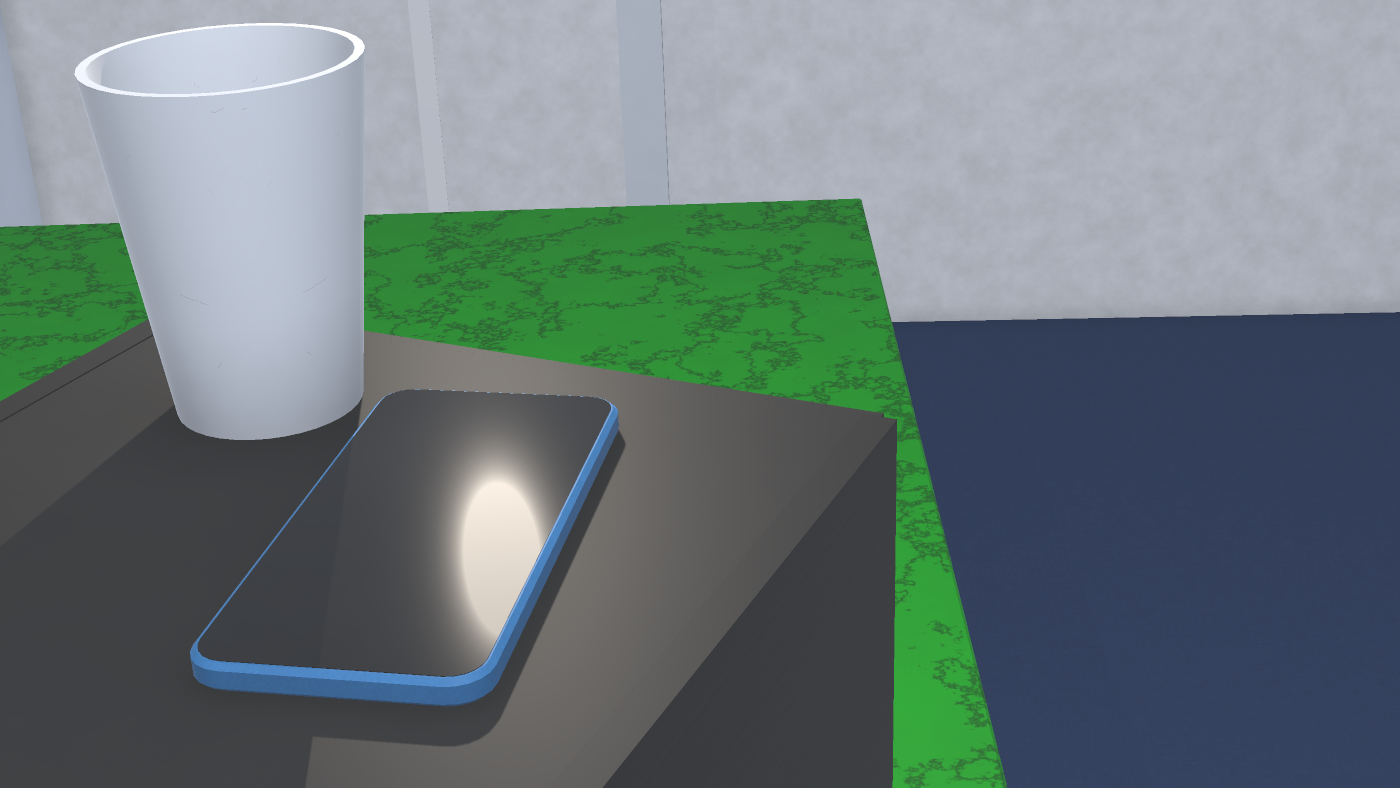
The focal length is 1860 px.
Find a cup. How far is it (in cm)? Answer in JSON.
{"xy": [242, 215], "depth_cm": 53.4}
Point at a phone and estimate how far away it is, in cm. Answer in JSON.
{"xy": [414, 552], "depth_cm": 48.9}
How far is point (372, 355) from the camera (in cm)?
62.9
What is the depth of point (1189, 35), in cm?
361.2
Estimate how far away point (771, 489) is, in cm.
53.2
